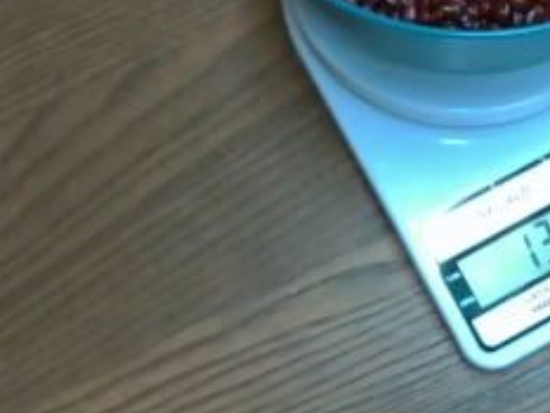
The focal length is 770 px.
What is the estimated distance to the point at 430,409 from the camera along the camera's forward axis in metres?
0.29

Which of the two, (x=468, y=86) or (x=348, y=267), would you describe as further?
(x=348, y=267)

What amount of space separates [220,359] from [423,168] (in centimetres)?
11.0

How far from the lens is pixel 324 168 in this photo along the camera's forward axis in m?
0.32

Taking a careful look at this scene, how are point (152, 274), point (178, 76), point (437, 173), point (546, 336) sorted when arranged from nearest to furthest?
point (546, 336), point (437, 173), point (152, 274), point (178, 76)

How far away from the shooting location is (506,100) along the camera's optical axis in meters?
0.28

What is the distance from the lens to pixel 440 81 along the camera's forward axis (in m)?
0.27

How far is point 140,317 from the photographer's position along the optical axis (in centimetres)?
32.3

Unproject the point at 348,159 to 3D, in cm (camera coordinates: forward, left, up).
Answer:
(32.3, -3.1, 2.0)

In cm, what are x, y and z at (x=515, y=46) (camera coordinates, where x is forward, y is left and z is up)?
(22.4, -7.1, 4.8)

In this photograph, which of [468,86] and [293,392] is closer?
[468,86]

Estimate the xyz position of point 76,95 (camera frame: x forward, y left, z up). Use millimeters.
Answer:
(360, 83, 47)

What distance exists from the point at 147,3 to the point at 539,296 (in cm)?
21.6

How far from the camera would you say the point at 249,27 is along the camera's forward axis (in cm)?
35.2

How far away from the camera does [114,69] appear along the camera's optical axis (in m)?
0.36

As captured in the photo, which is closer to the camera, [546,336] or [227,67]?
[546,336]

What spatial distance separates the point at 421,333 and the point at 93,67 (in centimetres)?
18.5

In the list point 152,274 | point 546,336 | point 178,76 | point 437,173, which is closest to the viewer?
point 546,336

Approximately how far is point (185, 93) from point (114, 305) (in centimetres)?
9.5

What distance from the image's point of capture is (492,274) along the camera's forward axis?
0.28 meters

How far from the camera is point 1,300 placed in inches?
13.35

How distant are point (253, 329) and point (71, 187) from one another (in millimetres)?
100

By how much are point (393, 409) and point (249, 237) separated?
0.09m
